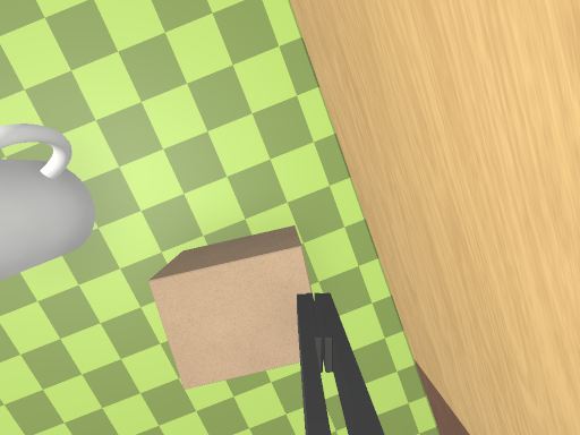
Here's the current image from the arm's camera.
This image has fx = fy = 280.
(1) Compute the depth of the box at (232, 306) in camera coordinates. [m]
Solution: 0.175m or so.
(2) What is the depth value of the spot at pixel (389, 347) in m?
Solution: Its depth is about 0.260m.
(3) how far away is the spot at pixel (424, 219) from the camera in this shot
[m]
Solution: 0.310m from the camera.
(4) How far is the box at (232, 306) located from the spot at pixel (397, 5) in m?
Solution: Straight line: 0.255m.
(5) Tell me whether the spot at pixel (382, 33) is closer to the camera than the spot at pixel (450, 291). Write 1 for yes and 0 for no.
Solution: 1
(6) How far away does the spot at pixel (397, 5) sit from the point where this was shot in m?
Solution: Roughly 0.215m.
